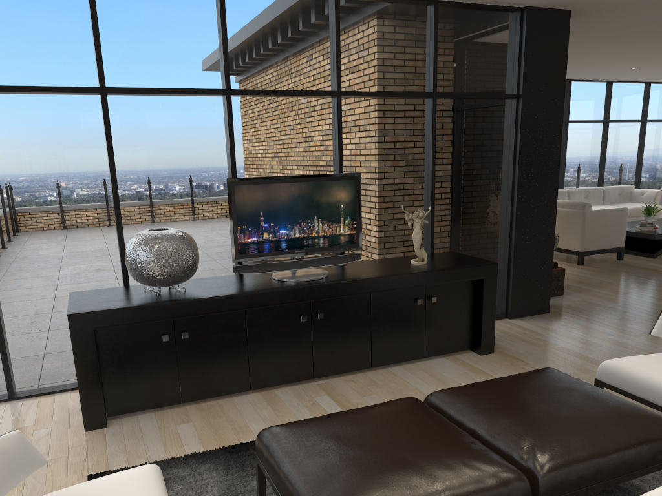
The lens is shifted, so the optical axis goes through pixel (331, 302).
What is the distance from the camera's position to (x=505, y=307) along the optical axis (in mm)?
5473

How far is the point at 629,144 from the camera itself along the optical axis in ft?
36.1

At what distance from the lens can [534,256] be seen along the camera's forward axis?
541 cm

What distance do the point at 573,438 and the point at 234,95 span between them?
3207 mm

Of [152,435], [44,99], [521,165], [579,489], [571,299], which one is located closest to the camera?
[579,489]

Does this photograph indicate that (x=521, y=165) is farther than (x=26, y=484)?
Yes

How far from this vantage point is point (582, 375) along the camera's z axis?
161 inches

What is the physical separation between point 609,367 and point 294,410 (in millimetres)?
1868

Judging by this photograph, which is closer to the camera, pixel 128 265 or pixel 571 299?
pixel 128 265

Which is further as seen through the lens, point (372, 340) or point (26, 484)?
point (372, 340)

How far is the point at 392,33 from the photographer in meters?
4.47

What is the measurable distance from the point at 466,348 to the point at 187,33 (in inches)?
122

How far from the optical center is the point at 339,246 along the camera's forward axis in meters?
4.16

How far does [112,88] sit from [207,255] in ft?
4.21

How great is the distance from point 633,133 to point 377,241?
8658mm

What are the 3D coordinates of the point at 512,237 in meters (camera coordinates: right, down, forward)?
(1.68, -0.61, 5.29)

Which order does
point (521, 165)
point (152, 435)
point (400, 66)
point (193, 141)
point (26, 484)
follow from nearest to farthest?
point (26, 484) → point (152, 435) → point (193, 141) → point (400, 66) → point (521, 165)

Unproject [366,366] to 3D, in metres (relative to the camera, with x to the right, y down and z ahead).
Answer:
(0.27, 0.47, 4.23)

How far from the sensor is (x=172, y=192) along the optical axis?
4.09 metres

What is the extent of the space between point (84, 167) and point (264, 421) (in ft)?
6.83

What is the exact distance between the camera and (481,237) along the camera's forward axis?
524 cm

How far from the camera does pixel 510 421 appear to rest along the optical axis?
240cm

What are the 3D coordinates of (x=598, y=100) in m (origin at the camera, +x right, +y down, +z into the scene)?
(4.92, -3.72, 10.48)
